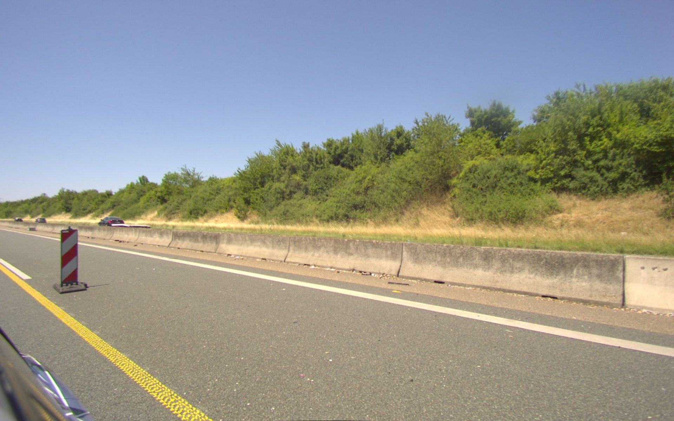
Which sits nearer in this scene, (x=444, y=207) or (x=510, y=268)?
(x=510, y=268)

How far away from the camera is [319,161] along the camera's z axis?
4625cm

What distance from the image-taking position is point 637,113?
30.9 meters

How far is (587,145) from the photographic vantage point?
26.9 m

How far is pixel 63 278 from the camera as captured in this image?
27.2 feet

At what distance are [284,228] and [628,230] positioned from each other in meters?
28.0

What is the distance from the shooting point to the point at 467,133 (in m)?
40.1

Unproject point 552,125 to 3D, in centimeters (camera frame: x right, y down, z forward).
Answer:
(1844, -679, 2922)

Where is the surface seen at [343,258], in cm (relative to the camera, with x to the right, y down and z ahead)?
(32, 126, 923)

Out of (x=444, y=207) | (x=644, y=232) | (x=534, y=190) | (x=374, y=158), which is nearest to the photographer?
(x=644, y=232)

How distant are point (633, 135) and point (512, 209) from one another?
950 cm

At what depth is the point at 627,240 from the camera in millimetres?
18738

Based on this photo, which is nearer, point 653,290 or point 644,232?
point 653,290

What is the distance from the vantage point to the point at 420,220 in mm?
31369

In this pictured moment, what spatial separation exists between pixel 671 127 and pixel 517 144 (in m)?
12.6

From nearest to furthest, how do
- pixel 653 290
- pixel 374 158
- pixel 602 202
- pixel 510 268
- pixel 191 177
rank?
1. pixel 653 290
2. pixel 510 268
3. pixel 602 202
4. pixel 374 158
5. pixel 191 177

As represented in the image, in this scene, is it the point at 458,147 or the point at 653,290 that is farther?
the point at 458,147

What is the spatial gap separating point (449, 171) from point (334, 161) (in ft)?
54.3

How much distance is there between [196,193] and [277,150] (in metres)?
17.3

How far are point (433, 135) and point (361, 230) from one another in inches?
480

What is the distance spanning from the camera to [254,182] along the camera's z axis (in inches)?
2004

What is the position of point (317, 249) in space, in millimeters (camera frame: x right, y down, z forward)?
(-404, 1121, 9937)

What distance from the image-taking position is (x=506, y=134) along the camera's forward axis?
40.3 metres
